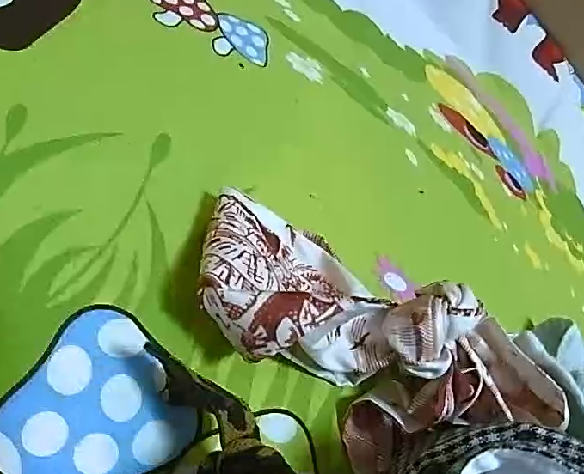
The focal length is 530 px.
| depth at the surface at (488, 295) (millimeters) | 255 |
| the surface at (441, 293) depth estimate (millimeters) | 149 |
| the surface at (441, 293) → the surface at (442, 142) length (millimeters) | 180 |
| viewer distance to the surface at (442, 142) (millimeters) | 307 |
